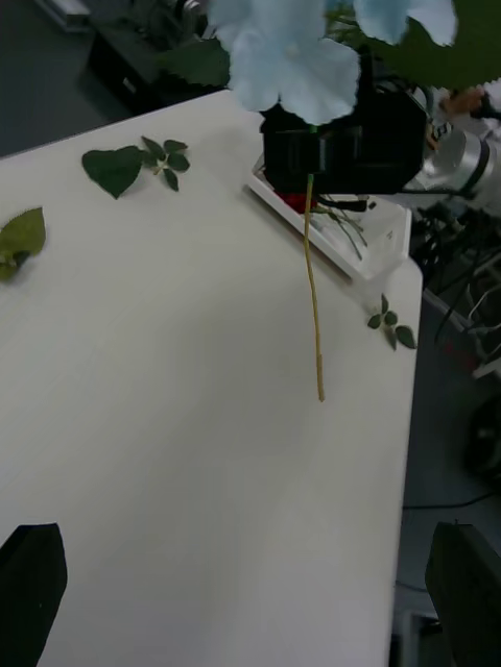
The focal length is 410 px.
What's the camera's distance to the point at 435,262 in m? Somewhere near 1.22 m.
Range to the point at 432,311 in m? About 3.02 m from the camera.
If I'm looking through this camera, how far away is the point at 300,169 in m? Close to 0.31 m.
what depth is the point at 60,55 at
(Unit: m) It's about 2.10 m away.
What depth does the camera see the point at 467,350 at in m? That's 2.99 m.
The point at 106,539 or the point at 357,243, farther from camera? The point at 357,243, I'd say.
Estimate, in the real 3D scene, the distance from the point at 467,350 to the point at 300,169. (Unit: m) Close to 3.11 m.
